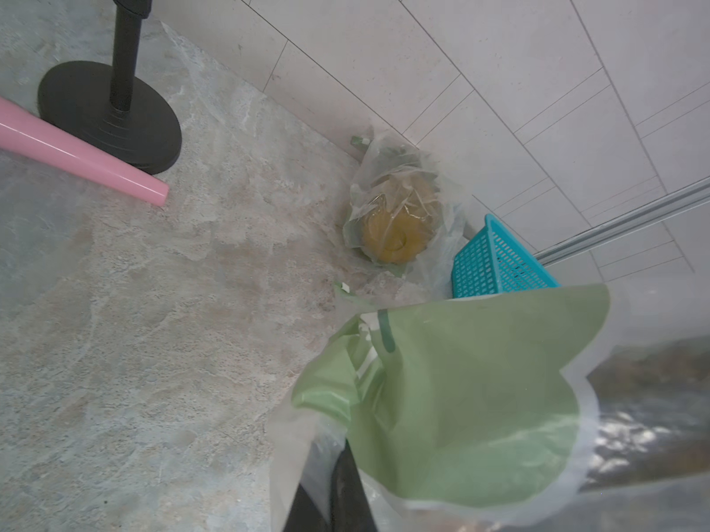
From where the camera sits, does the surface at (635, 103) lie nearer than the surface at (602, 25)?
No

Find the depth of the surface at (178, 344). [cm]
23.8

How much is the distance from the surface at (178, 344) to the surface at (602, 25)? [cm]
62.9

Is the surface at (285, 300) or is the surface at (673, 97) the farther one from the camera?
surface at (673, 97)

Which is nearer to us in this shot, the surface at (142, 103) or the surface at (168, 389)?
surface at (168, 389)

